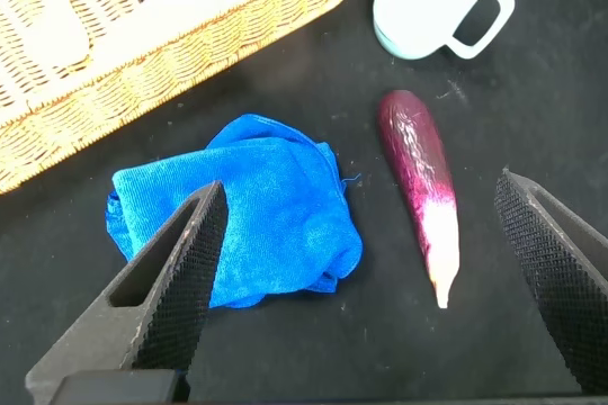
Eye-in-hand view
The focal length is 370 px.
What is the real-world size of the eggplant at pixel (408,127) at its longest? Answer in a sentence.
Based on the photo, the length of the eggplant at pixel (408,127) is estimated at 150 millimeters.
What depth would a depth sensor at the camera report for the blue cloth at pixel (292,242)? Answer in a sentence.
The range from the camera to the blue cloth at pixel (292,242) is 237 millimeters.
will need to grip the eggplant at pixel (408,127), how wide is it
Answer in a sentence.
The width across the eggplant at pixel (408,127) works out to 35 millimeters.
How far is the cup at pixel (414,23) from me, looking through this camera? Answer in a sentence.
From the lens, the cup at pixel (414,23) is about 301 millimeters away.
